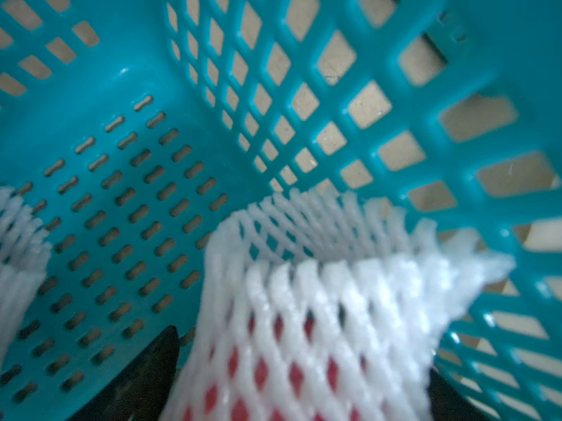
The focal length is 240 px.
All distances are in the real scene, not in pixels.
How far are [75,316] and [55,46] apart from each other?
0.408ft

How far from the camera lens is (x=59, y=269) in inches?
4.73

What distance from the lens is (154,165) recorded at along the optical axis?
12.8 cm

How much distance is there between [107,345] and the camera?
4.84 inches

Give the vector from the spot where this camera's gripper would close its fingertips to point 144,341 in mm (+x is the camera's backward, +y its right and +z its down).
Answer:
(-29, -71, 16)

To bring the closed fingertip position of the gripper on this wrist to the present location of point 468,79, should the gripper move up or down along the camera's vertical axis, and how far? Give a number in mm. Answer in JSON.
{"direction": "up", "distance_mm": 75}

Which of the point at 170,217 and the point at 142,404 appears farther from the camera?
the point at 170,217

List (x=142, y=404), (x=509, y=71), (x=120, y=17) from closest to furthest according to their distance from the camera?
(x=509, y=71)
(x=142, y=404)
(x=120, y=17)

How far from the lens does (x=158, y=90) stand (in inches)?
5.05

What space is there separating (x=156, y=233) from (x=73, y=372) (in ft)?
0.250

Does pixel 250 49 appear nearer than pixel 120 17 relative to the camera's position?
Yes

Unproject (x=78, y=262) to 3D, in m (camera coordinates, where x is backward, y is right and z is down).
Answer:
(-0.124, -0.108, 0.026)

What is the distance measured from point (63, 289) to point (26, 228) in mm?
33

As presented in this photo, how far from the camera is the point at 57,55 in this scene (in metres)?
0.109

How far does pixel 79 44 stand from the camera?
0.106 meters

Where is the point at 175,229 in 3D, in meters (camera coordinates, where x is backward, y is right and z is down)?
(-0.130, -0.058, 0.010)

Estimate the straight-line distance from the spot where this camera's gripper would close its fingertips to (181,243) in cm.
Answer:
7.2

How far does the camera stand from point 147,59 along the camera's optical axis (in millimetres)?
125

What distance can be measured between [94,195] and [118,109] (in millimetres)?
45

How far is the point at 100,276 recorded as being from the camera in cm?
12.4

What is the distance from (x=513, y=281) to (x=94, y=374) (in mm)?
181

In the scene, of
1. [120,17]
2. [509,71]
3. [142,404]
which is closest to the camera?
[509,71]

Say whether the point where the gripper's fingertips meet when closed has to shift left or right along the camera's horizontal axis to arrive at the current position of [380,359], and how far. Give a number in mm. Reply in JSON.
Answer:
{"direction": "right", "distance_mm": 27}

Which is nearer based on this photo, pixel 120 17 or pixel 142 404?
pixel 142 404

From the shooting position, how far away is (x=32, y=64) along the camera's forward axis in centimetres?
10.6

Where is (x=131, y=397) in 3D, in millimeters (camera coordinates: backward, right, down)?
(-64, -40, 47)

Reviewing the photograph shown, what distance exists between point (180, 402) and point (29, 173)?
0.134m
